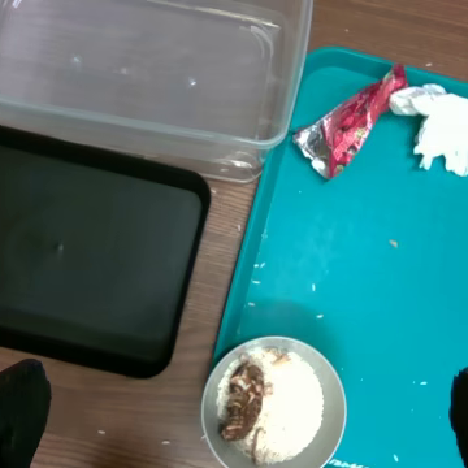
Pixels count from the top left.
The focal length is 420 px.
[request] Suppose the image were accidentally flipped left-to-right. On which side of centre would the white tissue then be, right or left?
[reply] left
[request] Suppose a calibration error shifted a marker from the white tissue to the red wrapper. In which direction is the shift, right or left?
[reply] left
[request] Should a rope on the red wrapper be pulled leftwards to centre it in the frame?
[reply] yes
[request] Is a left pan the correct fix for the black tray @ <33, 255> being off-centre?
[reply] yes
